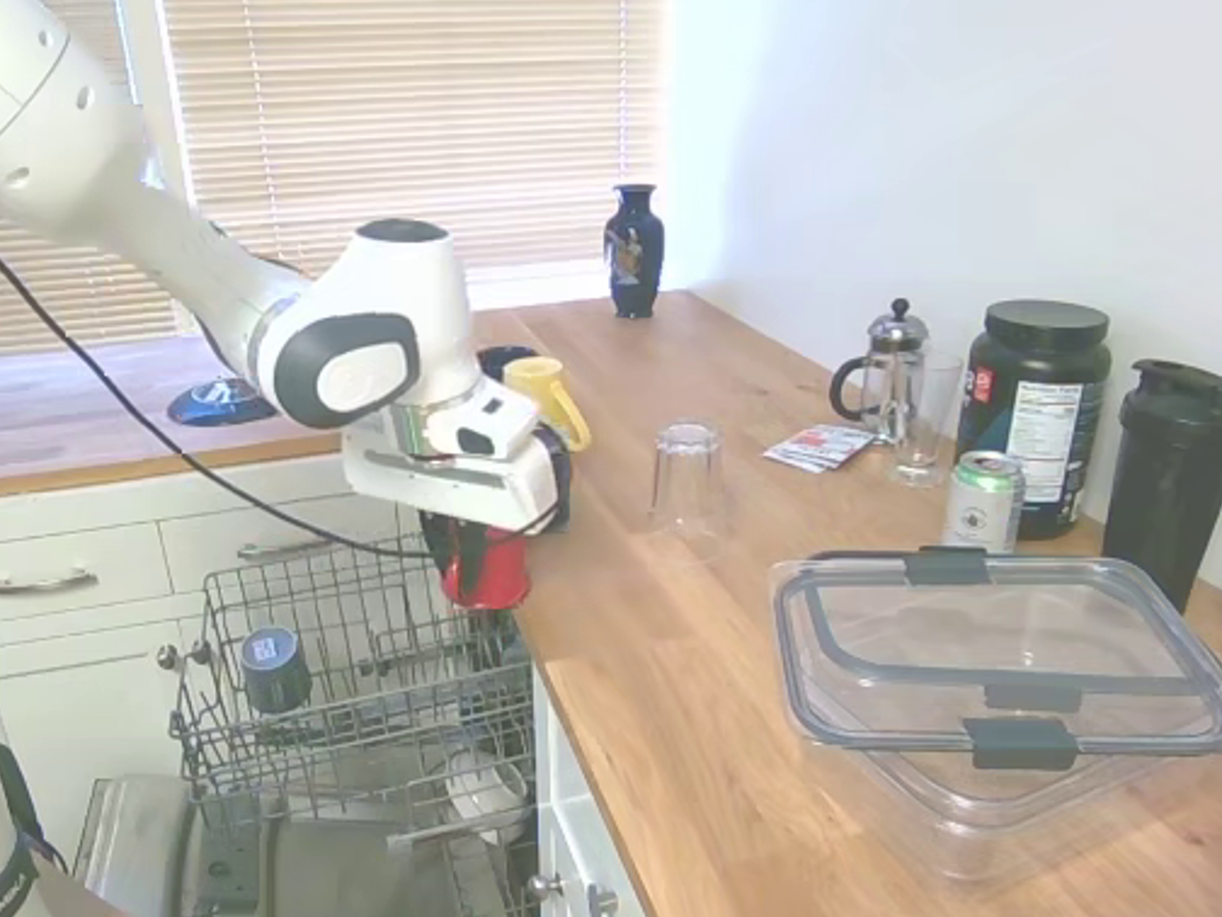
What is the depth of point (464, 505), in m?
0.80
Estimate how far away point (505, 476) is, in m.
0.76
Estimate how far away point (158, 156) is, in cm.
57.1
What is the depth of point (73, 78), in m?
0.50
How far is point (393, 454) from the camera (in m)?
0.82
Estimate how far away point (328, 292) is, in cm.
67.1
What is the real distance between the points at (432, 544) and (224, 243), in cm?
31.8
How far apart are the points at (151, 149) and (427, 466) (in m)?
0.34
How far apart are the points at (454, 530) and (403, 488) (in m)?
0.06
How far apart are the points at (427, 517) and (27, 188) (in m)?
0.43
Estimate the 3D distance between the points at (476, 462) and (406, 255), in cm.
17.5
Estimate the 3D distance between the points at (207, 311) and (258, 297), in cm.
4.9
